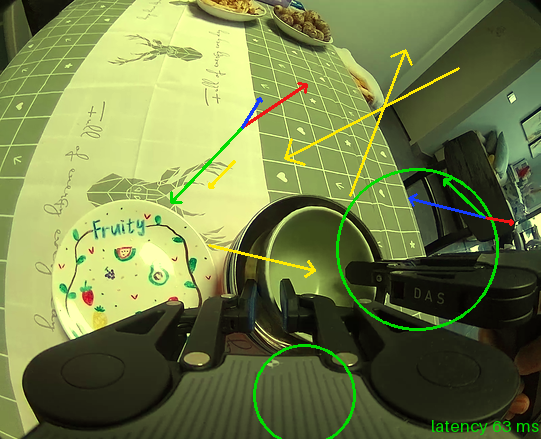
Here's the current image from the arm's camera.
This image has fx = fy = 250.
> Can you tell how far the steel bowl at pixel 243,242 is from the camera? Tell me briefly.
About 16.3 centimetres.
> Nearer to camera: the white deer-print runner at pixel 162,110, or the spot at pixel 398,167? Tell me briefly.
It's the white deer-print runner at pixel 162,110.
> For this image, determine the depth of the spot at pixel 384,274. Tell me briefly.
I'd estimate 15.8 centimetres.
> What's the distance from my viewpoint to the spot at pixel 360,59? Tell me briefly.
The spot at pixel 360,59 sits about 112.0 centimetres away.
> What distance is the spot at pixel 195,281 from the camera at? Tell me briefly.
I'd estimate 21.0 centimetres.
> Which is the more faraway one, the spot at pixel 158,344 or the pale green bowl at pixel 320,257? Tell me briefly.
The pale green bowl at pixel 320,257 lies farther out.
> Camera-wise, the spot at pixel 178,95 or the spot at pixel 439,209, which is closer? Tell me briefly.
The spot at pixel 178,95 sits closer.
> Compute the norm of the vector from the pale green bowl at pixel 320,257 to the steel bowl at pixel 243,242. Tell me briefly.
~7.3 centimetres
